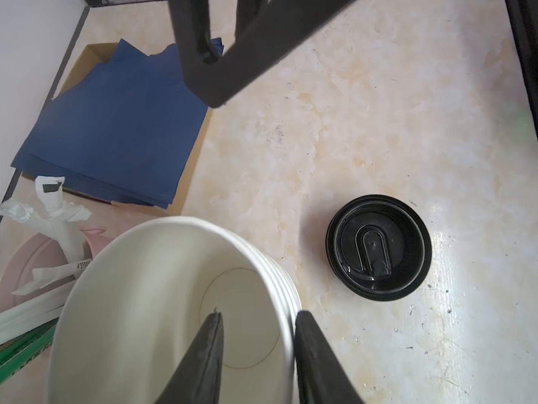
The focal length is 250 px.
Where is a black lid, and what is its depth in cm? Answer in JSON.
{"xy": [377, 236], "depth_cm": 25.4}
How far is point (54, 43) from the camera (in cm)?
50.7
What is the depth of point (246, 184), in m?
0.330
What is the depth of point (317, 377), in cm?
6.5
